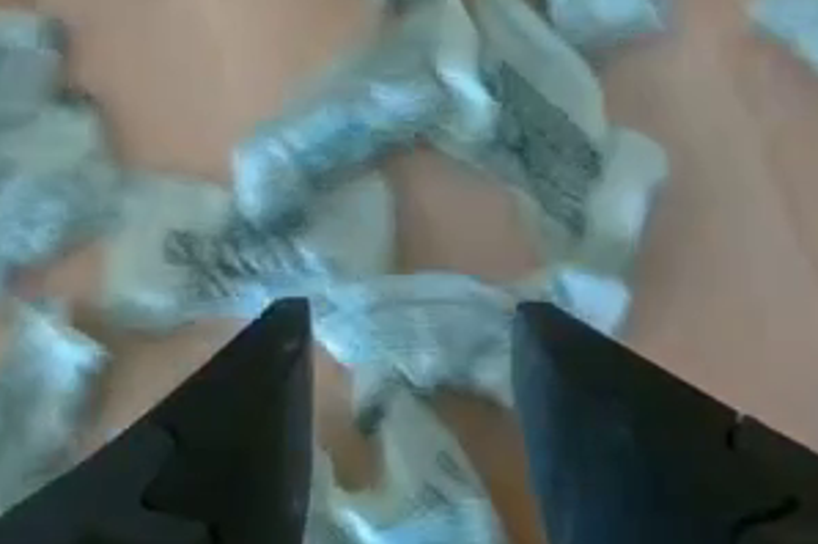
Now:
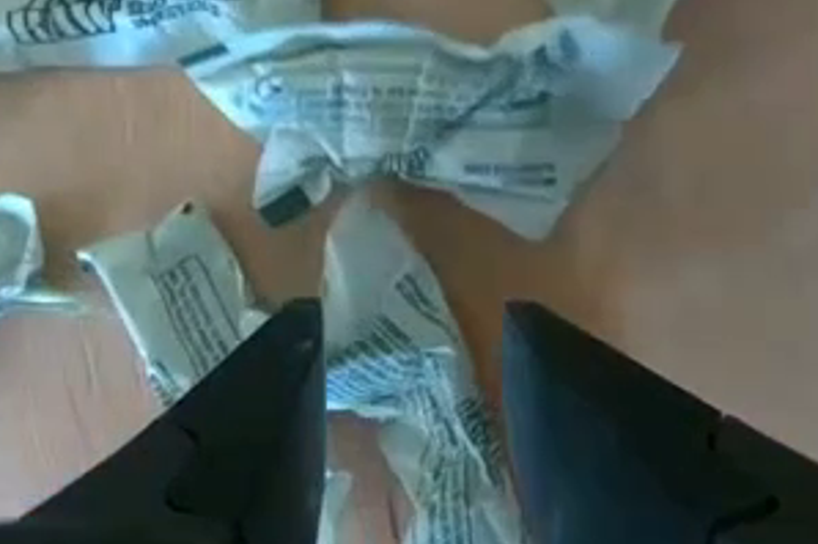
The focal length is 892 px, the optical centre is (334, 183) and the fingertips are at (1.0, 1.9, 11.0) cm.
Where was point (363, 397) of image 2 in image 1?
out of view
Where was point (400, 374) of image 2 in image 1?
[449, 533]
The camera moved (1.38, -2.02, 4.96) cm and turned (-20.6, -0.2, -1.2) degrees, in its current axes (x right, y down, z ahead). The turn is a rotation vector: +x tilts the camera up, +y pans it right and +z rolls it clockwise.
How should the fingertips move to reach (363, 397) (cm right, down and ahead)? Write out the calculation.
Match in image 1: out of view, so can't triangulate
Depth ~ 12.1 cm
Right of the camera = (x - centre x) * depth / focal length = (363 - 334) * 12.1 / 892 = 0.4 cm
Down from the camera = (y - centre y) * depth / focal length = (397 - 183) * 12.1 / 892 = 2.9 cm
Offset = (right, down, depth) - fingertips = (0.4, 2.9, 12.1) - (1.0, 1.9, 11.0) = (-0.6, 1.0, 1.1) cm
Between the fingers? maybe
